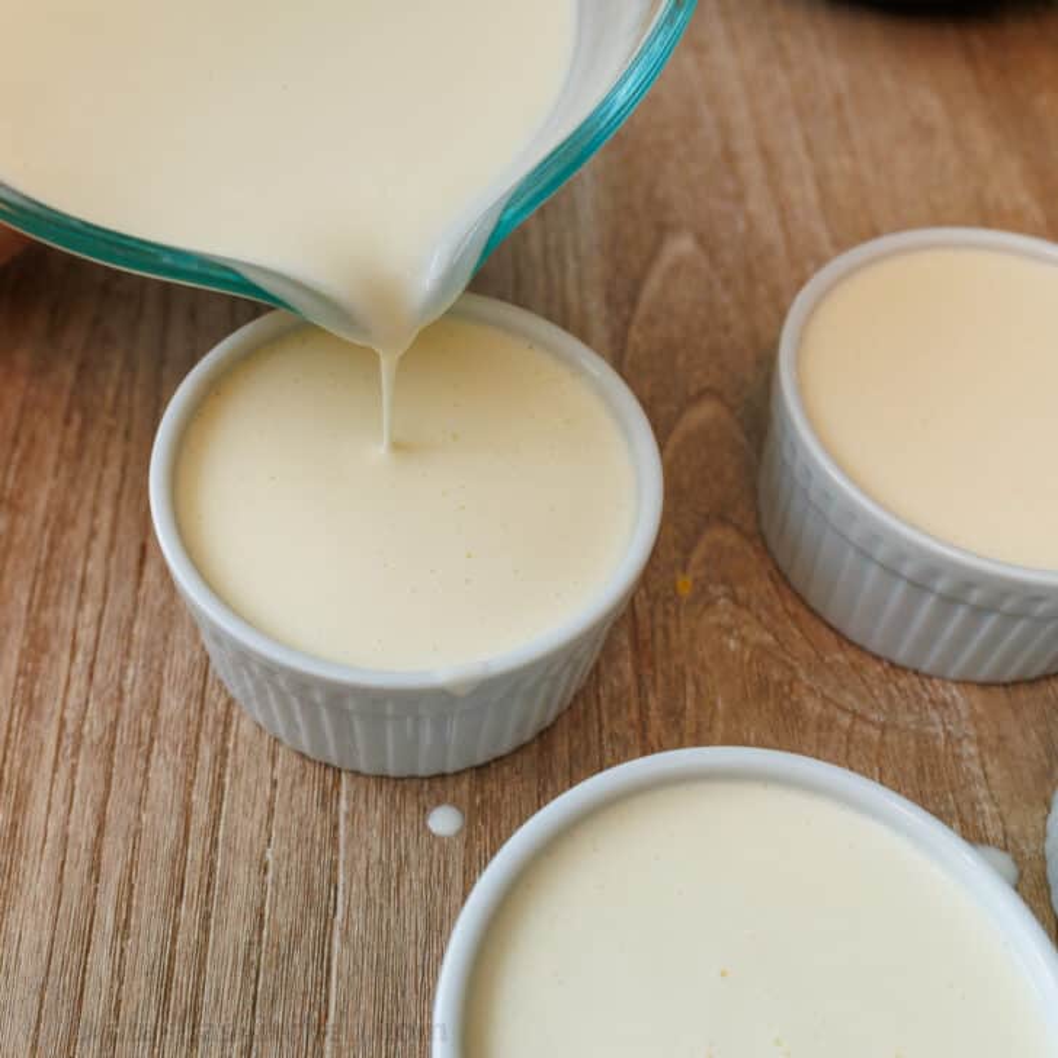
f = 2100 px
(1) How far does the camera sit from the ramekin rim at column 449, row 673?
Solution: 35.8 centimetres or so.
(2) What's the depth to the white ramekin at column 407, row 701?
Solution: I'd estimate 36.1 centimetres.
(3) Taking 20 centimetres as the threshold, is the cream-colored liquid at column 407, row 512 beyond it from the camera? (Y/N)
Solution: Y
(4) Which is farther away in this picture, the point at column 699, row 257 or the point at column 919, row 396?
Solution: The point at column 699, row 257, by depth.
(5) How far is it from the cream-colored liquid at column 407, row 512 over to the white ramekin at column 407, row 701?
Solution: They're about 3.9 centimetres apart.
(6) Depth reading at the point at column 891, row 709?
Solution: About 40.7 centimetres.
